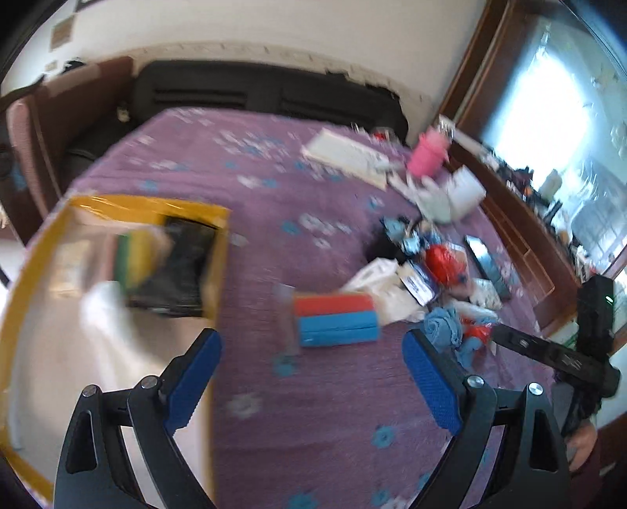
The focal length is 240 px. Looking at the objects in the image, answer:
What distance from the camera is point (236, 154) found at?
1.298 feet

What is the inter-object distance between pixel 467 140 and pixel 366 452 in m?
1.508

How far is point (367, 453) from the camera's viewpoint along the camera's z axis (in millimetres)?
156

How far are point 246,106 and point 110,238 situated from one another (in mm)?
1295

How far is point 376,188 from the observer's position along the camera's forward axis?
451 millimetres

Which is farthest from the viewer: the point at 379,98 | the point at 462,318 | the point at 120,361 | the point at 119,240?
the point at 379,98

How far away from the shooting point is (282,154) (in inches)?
17.27

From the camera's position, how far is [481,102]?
37.32 inches

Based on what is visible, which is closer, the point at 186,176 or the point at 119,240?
the point at 119,240

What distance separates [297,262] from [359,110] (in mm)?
1441

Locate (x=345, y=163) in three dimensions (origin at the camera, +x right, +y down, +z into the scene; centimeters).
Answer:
(7.1, -21.3, 48.1)

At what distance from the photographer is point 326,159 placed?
1.532 ft

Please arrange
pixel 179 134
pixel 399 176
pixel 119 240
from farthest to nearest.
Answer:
1. pixel 399 176
2. pixel 179 134
3. pixel 119 240

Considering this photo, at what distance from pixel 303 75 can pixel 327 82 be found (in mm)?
147

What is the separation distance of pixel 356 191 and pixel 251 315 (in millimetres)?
304

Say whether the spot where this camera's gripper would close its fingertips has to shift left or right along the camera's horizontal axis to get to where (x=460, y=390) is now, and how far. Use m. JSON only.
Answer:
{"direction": "right", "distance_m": 0.050}

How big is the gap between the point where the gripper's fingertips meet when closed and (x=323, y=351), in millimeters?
96

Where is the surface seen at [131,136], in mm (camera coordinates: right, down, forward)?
(-386, -271, 351)

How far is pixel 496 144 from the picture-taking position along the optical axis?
106.8cm

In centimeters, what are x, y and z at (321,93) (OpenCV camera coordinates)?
(5.6, -102.6, 119.3)

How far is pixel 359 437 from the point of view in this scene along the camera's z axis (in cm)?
16.6

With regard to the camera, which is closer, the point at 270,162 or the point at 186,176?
the point at 186,176

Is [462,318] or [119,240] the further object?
[462,318]

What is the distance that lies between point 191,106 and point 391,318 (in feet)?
4.892

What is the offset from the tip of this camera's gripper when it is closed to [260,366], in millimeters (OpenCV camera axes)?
(-44, 52, 57)

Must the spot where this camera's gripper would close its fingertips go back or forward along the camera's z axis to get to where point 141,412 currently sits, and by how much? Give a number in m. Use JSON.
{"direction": "back", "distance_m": 0.082}

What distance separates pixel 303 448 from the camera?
0.150 metres
